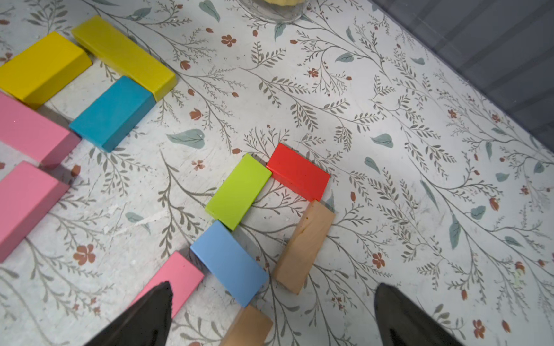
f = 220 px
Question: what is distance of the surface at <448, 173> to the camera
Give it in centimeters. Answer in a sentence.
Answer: The camera is separated from the surface at <448, 173> by 28.2 cm.

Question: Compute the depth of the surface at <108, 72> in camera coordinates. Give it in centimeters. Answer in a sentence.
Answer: From the lens, the surface at <108, 72> is about 20.5 cm away.

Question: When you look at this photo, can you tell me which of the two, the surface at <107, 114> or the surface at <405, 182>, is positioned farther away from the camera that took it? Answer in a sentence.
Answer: Checking the surface at <107, 114> against the surface at <405, 182>, the farther from the camera turns out to be the surface at <405, 182>.

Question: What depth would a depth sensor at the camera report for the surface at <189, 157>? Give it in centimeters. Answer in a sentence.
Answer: Along the camera's viewing axis, the surface at <189, 157> is 20.1 cm out.

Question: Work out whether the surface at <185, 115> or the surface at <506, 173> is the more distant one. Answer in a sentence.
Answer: Of the surface at <185, 115> and the surface at <506, 173>, the one with the larger depth is the surface at <506, 173>.

